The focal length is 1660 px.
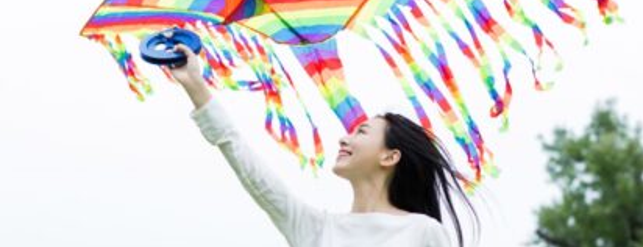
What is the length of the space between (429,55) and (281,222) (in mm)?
1177

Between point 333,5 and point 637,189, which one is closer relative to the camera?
point 333,5

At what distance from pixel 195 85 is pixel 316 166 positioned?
1230 millimetres

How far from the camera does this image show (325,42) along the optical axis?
5596 mm

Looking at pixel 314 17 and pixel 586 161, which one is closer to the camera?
pixel 314 17

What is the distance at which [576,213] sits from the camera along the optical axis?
30509 millimetres

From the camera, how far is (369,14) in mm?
5551

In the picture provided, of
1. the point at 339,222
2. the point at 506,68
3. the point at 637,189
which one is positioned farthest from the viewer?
the point at 637,189

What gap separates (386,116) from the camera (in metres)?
4.48

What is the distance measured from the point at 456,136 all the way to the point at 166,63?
131 cm

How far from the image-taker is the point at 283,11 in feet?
18.7

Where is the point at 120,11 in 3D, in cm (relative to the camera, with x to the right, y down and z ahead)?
(-69, -38, 569)

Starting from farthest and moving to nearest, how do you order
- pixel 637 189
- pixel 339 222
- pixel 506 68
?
pixel 637 189
pixel 506 68
pixel 339 222

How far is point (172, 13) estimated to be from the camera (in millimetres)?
5671

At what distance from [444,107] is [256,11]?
32.8 inches

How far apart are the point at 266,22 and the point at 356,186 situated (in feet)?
4.68

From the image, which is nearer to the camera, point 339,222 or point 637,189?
point 339,222

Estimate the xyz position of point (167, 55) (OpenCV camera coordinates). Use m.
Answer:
(-0.39, -0.17, 4.19)

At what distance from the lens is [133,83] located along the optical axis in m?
5.66

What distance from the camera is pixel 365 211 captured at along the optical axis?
441 centimetres

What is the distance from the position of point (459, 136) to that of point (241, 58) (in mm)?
882

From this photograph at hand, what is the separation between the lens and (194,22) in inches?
224

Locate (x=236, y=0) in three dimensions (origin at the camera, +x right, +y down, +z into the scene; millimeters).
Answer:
(-292, -421, 5722)
